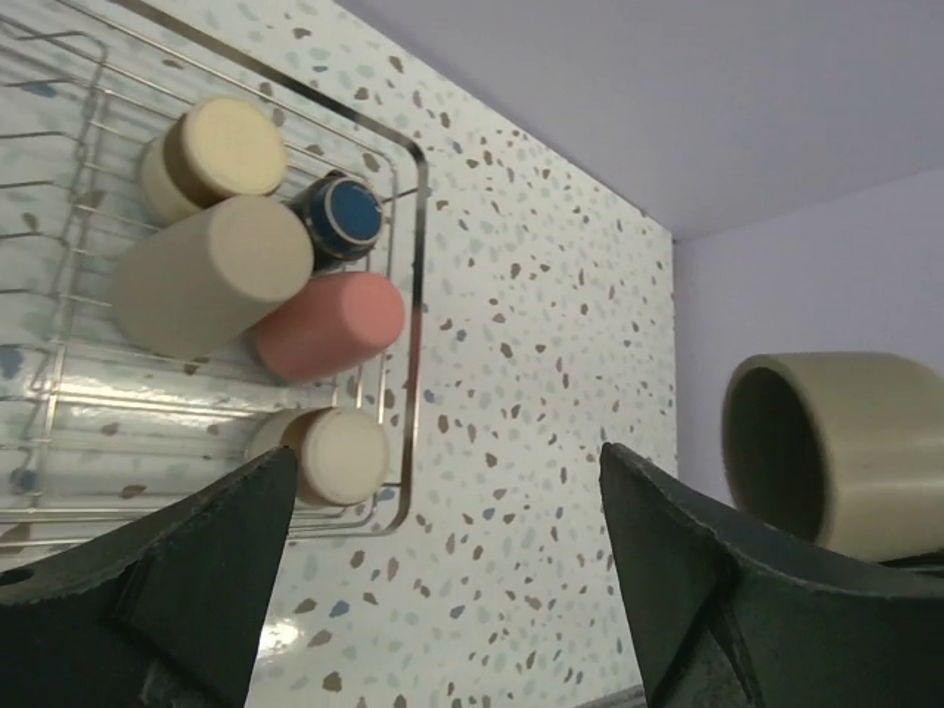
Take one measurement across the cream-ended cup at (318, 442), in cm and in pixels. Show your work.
True size ≈ 6.2 cm
Edges: (318, 409), (318, 505)
Size in pixels = 505 - 409 = 96 px
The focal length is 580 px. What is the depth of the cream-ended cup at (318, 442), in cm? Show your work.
Depth = focal length × true size / size in pixels = 580 × 6.2 / 96 = 37.5 cm
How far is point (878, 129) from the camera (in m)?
0.711
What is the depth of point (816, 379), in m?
0.157
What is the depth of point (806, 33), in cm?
57.6
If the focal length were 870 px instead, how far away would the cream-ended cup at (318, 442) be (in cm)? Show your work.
Depth = focal length × true size / size in pixels = 870 × 6.2 / 96 = 56.2 cm
